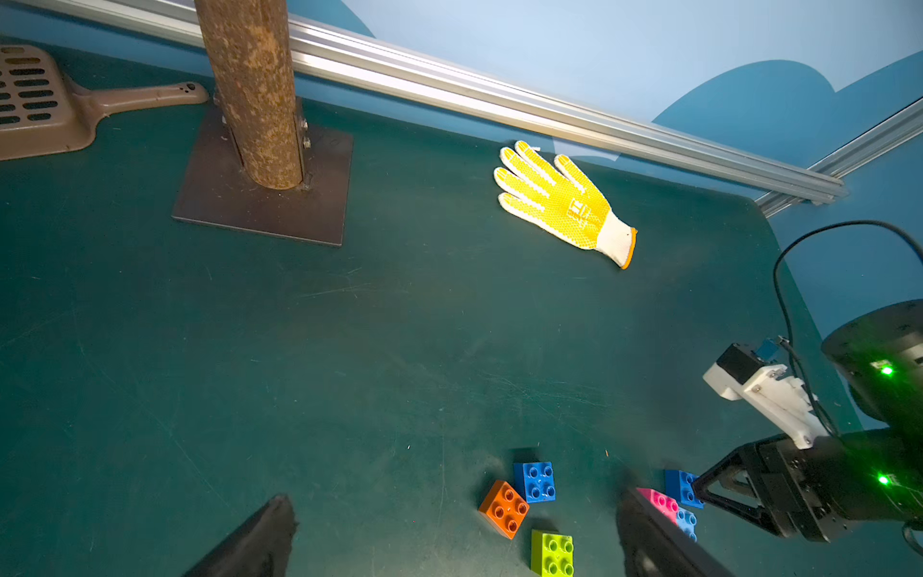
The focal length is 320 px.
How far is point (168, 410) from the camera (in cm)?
24.3
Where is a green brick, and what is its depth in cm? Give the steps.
Position in the image: (553, 547)
Edge pixels: (531, 553), (572, 553)
Size in pixels = 572 - 531 = 41 px
True size ≈ 3.6 cm
Distance = focal length · true size / size in pixels = 320 · 3.6 / 41 = 28.1 cm
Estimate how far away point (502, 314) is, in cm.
36.3
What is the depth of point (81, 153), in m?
0.282
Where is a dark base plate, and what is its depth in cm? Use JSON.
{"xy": [222, 199], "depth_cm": 30.6}
